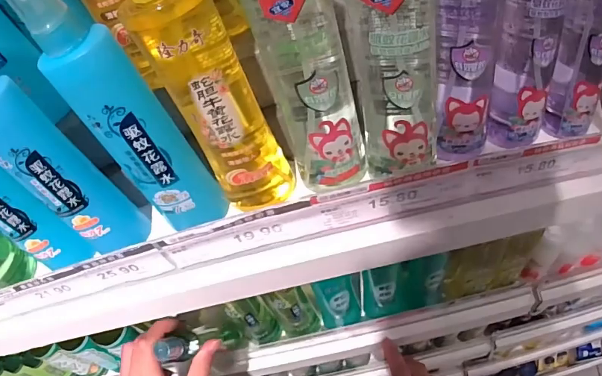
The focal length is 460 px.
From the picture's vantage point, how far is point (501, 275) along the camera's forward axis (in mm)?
481

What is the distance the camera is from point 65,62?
194 mm

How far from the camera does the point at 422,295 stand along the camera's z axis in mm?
505

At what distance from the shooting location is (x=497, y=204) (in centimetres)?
29.9

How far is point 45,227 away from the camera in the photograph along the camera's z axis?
0.917 ft

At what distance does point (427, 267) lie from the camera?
442 mm

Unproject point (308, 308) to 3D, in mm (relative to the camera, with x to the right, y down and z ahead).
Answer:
(10, 133, 495)

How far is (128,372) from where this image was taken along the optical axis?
36.5 centimetres

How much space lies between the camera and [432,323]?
0.52m

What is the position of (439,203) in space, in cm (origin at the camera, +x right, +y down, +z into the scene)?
(9.2, 0.7, 29.7)

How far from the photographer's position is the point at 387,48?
21.2 centimetres
